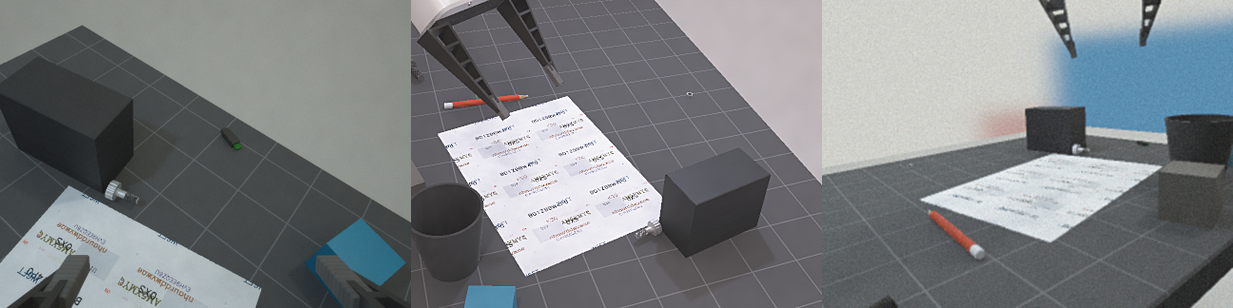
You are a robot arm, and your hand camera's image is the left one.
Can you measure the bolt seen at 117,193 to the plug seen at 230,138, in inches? 5.9in
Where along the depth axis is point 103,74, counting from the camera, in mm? 440mm
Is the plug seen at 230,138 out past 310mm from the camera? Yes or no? Yes
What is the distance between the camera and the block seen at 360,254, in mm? 284mm
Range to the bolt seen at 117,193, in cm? 31.8cm
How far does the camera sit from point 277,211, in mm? 352mm
